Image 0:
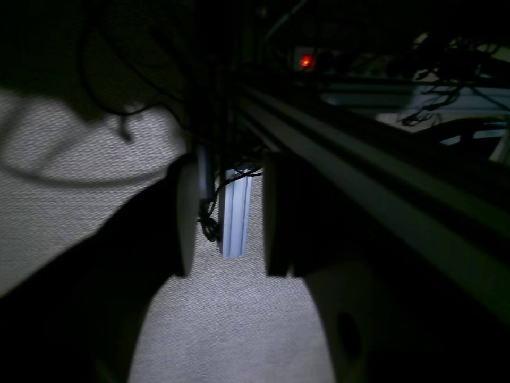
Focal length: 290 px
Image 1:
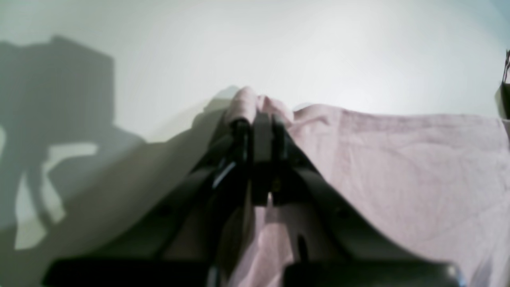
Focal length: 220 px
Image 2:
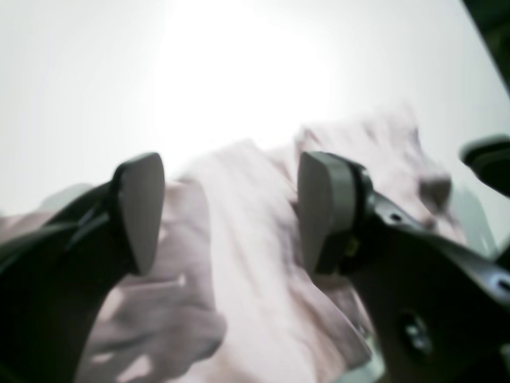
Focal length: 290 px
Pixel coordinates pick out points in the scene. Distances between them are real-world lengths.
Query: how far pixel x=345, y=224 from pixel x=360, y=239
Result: 0.7 cm
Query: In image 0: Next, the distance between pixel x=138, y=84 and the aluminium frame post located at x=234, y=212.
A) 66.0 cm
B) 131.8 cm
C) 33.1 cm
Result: C
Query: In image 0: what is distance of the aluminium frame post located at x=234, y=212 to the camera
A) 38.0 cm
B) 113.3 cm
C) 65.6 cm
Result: C
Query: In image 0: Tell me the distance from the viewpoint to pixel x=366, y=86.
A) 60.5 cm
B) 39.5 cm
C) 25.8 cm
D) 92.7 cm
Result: A
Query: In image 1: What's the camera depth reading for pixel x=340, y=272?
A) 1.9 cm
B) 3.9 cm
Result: B
